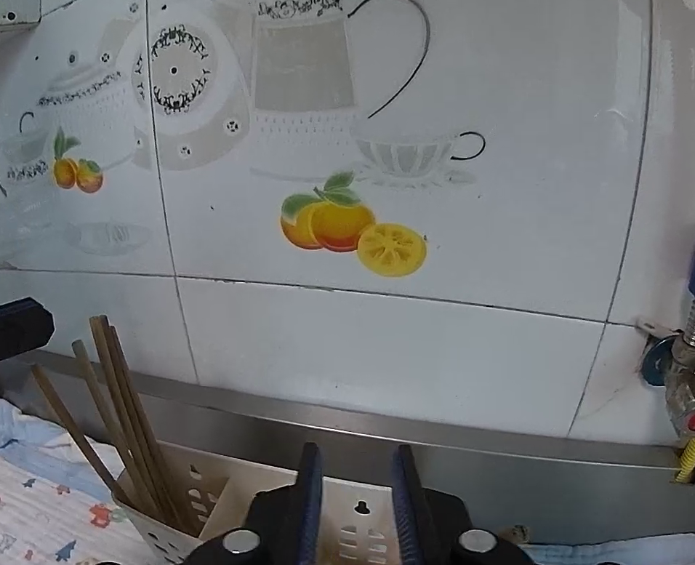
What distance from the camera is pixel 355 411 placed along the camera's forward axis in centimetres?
36.1

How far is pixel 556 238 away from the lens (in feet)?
0.86

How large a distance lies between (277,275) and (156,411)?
193 millimetres

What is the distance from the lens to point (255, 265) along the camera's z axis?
0.33m

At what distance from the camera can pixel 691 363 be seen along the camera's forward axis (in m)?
0.23

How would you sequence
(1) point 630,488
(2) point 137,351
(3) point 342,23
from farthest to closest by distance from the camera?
(2) point 137,351 > (1) point 630,488 > (3) point 342,23

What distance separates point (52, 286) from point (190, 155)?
0.23m

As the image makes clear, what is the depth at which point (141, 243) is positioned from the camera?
34.6cm

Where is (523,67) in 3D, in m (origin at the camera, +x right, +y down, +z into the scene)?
(0.101, -0.129, 0.227)

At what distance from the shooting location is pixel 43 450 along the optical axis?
437 millimetres

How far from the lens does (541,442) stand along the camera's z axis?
31.7 cm

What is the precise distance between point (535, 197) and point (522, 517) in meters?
0.27

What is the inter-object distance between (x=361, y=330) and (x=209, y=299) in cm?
12.7

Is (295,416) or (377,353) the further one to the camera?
(295,416)

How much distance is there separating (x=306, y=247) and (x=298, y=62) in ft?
0.42

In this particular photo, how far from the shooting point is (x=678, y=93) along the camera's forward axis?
0.20m

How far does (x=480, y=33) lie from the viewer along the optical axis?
0.23 metres

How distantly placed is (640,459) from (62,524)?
0.56 metres

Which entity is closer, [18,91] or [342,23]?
[342,23]

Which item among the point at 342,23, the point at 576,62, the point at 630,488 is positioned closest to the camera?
the point at 576,62

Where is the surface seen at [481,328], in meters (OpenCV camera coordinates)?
(0.094, 0.031, 0.303)

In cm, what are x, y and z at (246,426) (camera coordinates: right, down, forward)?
(-8.8, 12.2, 36.5)
